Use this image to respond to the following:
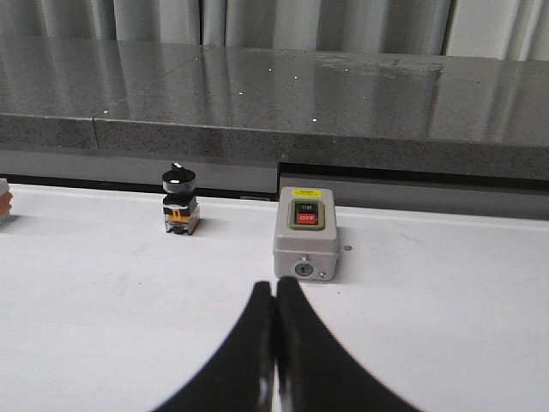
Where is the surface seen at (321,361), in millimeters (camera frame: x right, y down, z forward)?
(8, 29, 75)

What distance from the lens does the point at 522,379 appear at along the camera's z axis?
288 millimetres

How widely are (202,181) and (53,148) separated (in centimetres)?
19.7

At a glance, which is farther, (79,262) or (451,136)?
(451,136)

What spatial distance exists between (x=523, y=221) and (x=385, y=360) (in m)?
0.281

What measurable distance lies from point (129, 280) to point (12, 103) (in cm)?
34.4

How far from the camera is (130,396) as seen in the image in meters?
0.274

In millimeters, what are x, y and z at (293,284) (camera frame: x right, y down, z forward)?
(4, 23, 109)

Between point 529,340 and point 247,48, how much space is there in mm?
855

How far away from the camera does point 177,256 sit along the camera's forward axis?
16.25 inches

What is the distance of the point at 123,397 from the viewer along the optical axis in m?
0.273

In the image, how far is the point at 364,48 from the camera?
103.4 cm

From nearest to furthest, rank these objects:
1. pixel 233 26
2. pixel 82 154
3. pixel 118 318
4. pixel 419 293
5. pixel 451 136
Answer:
pixel 118 318
pixel 419 293
pixel 451 136
pixel 82 154
pixel 233 26

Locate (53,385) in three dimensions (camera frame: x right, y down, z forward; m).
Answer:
(-0.148, 0.125, 0.280)

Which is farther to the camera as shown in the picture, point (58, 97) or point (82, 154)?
point (58, 97)

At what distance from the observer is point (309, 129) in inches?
18.93

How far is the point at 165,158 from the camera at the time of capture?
52.4cm

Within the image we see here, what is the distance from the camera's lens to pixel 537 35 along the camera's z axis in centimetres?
91.0

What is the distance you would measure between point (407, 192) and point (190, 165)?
26.0cm

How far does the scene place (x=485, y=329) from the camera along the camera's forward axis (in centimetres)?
33.0

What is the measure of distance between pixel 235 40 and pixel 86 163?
2.006 ft

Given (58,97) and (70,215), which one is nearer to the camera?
(70,215)

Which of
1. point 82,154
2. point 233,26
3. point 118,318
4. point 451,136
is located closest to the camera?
point 118,318
